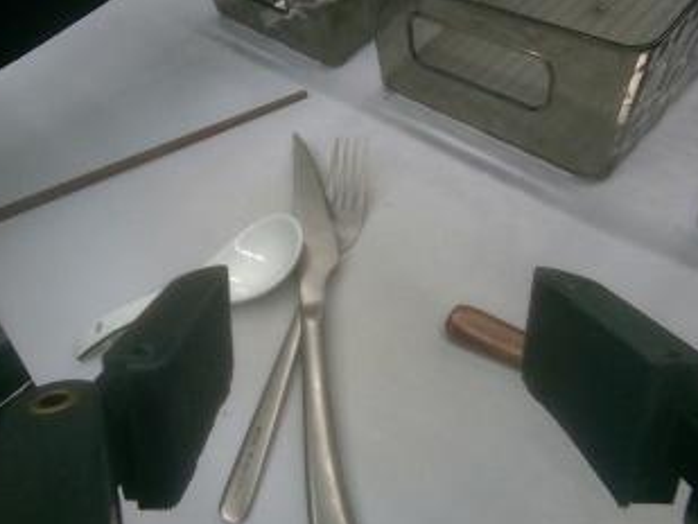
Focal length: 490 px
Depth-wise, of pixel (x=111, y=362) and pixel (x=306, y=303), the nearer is pixel (x=111, y=362).
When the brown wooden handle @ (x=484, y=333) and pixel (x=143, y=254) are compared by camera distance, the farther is pixel (x=143, y=254).
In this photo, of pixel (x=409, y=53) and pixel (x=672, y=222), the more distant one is pixel (x=409, y=53).
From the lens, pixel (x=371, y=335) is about 0.227 m away.
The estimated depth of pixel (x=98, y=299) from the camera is 0.269 m.
